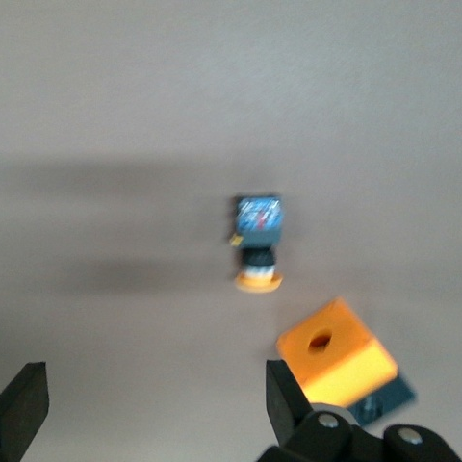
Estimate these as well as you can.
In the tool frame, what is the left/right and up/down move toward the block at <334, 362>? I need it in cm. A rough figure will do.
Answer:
13 cm right, 5 cm down.
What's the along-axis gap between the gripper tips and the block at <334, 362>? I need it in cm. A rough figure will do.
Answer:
11 cm.
